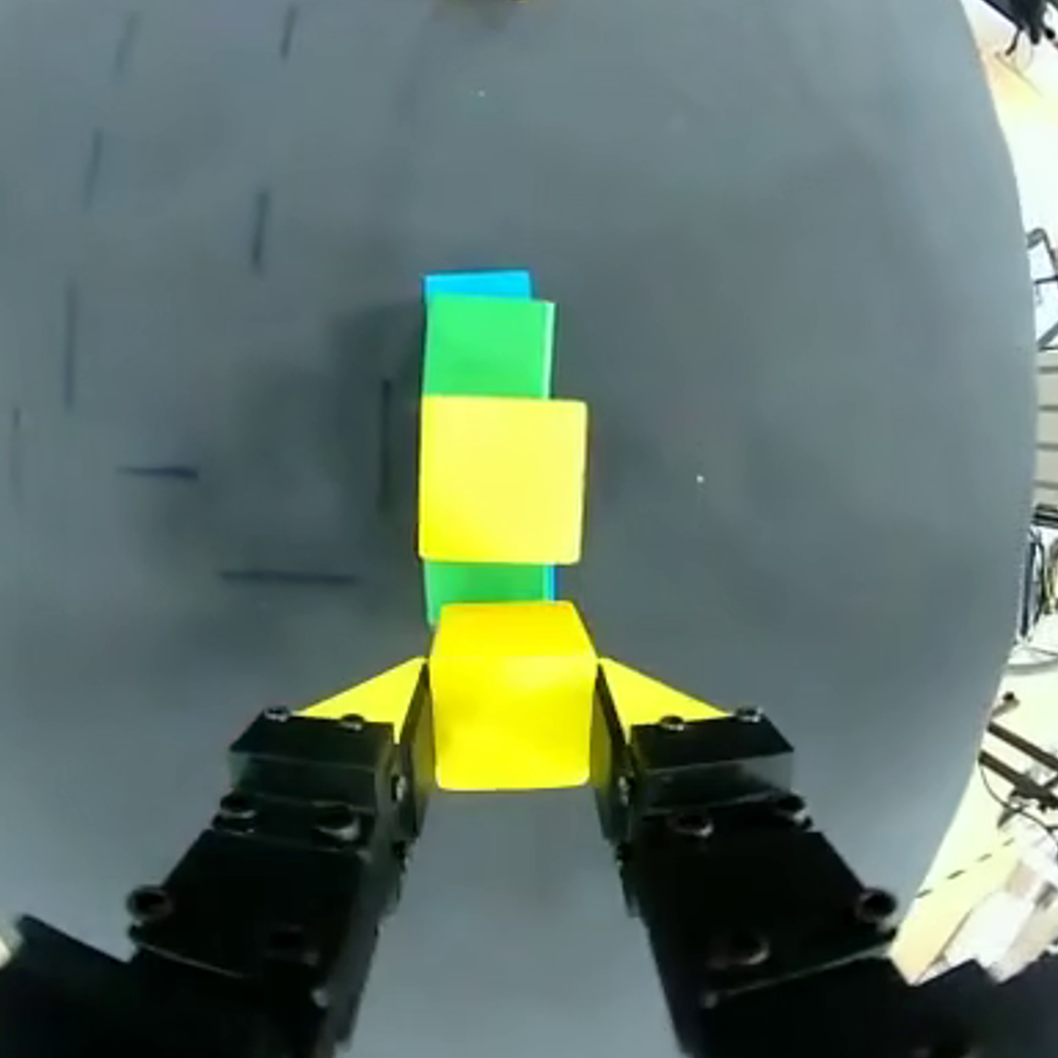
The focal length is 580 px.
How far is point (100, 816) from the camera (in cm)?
18.5
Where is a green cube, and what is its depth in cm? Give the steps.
Location: (489, 345)
Endpoints: (425, 342), (551, 350)
Span in pixels = sqrt((551 - 425)^2 + (350 - 342)^2) = 126 px
Actual span: about 3.0 cm
Depth = focal length * actual span / span in pixels = 580 * 3.0 / 126 = 13.8 cm
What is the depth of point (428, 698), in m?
0.100
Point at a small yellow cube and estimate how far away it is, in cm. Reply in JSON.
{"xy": [513, 662], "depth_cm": 10.0}
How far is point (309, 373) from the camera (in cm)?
18.7
